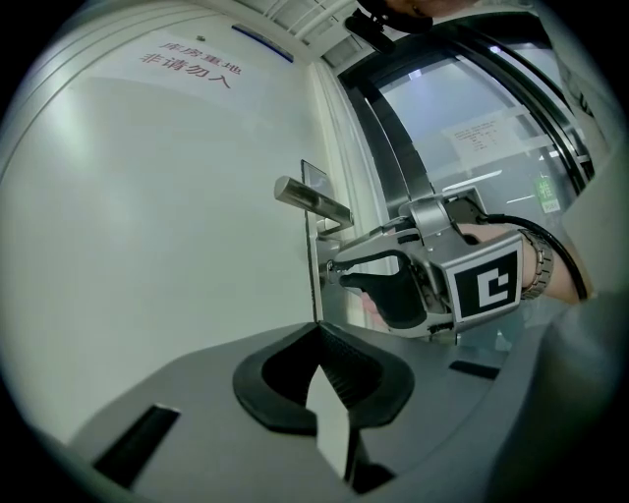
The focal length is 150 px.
From the viewpoint of this shot, is the spot at pixel [283, 195] under 0.05 meters away?
Options: No | Yes
Answer: No
Which sits closer to the camera, the spot at pixel [232, 225] or the spot at pixel [264, 255], in this frame?
Options: the spot at pixel [232, 225] | the spot at pixel [264, 255]
Answer: the spot at pixel [232, 225]
What's the z-distance of the handle at pixel [313, 199] from the camera?
Options: 0.024 meters | 0.146 meters | 0.080 meters | 0.044 meters
Answer: 0.146 meters
What is the true 3D distance from the handle at pixel [313, 199] to the spot at pixel [215, 155]?
Options: 0.132 meters | 0.039 meters | 0.244 meters | 0.072 meters
Answer: 0.132 meters
